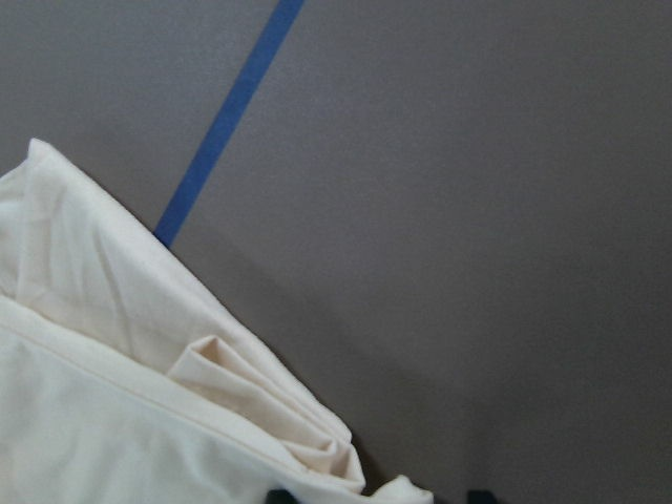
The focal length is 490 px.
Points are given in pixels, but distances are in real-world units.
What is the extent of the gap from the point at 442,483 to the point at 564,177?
10.7 centimetres

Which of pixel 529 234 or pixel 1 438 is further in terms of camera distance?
pixel 1 438

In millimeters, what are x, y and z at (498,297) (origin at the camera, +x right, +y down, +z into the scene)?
(53, 16, 160)

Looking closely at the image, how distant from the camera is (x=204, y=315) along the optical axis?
0.182 meters

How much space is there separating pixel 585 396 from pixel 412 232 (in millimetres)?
75

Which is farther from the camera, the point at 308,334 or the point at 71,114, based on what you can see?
the point at 71,114

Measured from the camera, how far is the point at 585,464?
14.8 centimetres

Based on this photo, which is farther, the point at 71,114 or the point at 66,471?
the point at 71,114

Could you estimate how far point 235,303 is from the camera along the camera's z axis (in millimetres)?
185

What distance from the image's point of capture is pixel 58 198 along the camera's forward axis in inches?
7.70

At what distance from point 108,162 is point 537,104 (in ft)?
0.562

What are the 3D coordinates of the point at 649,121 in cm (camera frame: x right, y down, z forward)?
(9.9, -4.1, 15.3)

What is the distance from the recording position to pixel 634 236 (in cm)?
15.1

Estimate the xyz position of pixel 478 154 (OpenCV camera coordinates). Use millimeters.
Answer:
(48, -33, 167)

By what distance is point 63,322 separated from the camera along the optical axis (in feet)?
0.618

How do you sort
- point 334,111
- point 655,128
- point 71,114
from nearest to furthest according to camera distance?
point 655,128 → point 334,111 → point 71,114

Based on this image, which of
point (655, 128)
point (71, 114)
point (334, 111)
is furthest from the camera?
point (71, 114)

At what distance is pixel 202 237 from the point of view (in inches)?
7.54

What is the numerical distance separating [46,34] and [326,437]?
0.219m

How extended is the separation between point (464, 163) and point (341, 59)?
0.203ft

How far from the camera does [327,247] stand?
0.583ft

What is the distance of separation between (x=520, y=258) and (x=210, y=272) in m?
0.114

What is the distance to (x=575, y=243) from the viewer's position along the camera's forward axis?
6.13 inches
